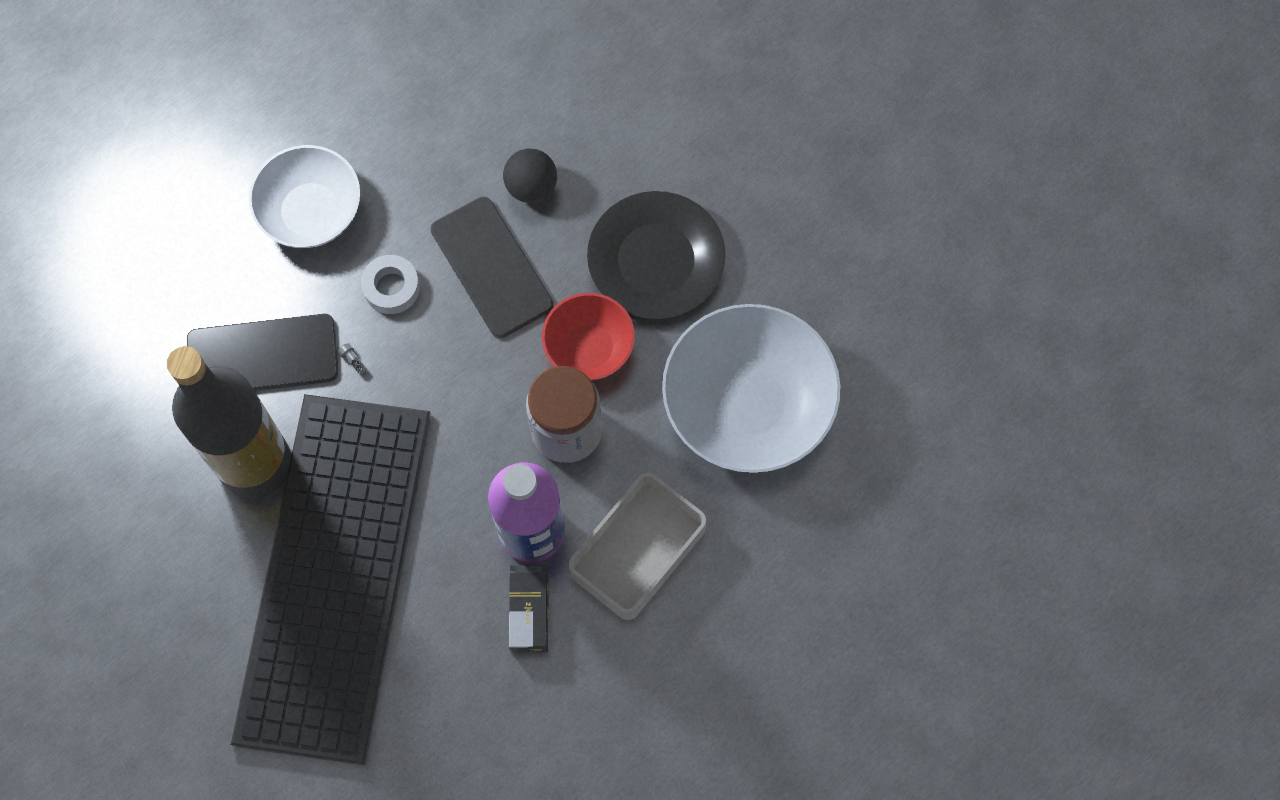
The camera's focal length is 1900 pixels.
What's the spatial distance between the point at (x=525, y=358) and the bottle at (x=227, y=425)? 0.35 m
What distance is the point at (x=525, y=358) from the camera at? 1.95 m
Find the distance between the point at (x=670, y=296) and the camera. 1.96 m
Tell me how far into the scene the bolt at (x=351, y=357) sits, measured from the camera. 1.94 m
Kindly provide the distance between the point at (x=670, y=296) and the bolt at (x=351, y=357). 0.33 m
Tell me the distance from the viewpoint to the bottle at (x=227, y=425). 1.72 m
